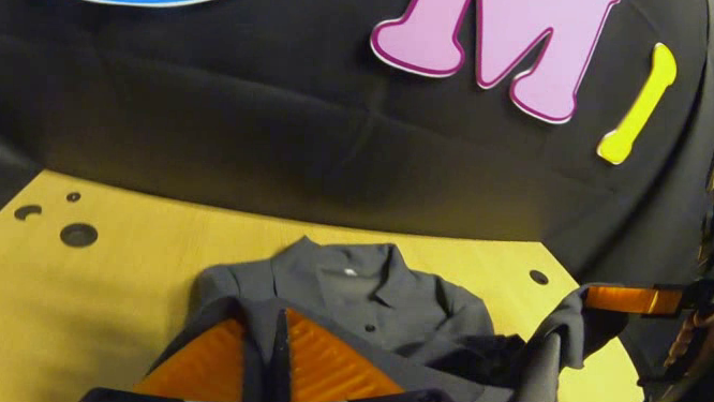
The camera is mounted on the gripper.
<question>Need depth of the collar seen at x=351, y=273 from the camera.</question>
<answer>20.0 in, roughly.</answer>
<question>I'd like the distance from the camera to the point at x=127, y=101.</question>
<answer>Around 12.1 in.</answer>
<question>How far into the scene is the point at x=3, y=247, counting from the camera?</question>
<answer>Roughly 10.4 in from the viewpoint.</answer>
